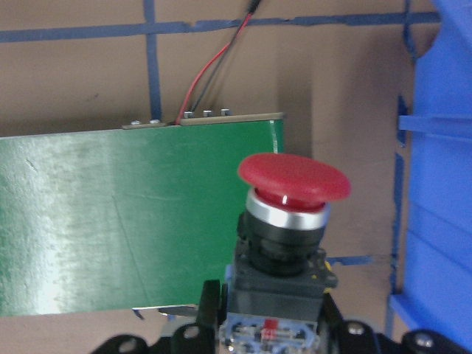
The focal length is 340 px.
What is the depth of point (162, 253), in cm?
28.5
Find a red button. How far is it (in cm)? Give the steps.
Location: (292, 182)
Opposite edges: (238, 170), (348, 195)
Span in the image = √((348 - 238)² + (195 - 170)²) = 113 px
Actual span ≈ 4.3 cm
Distance = focal length × actual span / span in the image = 340 × 4.3 / 113 = 12.9 cm
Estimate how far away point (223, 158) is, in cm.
27.2
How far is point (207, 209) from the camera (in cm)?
28.0
